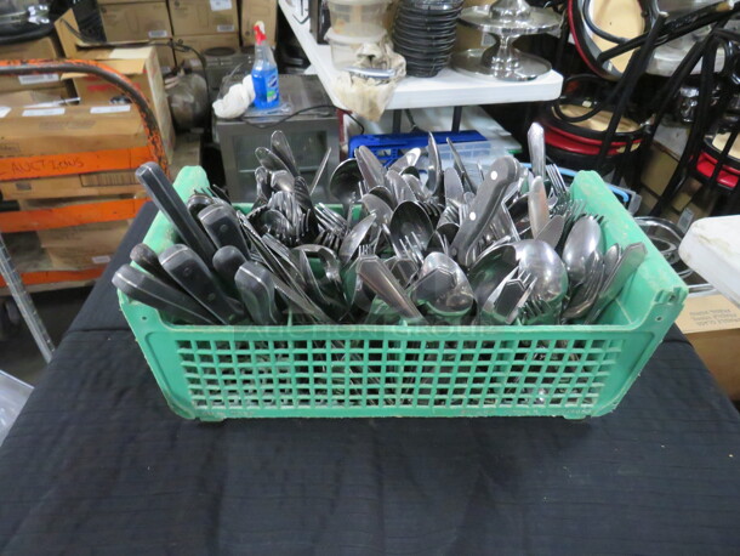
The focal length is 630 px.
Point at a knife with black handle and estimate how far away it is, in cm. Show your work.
Position in the image: (175, 209)
Edges: (142, 164), (210, 264)
Span in the image = sqrt((210 - 142)^2 + (264 - 164)^2) = 121 px
Physical span ≈ 11.5 cm
Distance from the camera = focal length * physical span / span in the image = 630 * 11.5 / 121 = 59.9 cm
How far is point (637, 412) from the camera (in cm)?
71.0
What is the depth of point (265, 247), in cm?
63.0
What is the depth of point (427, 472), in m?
0.655
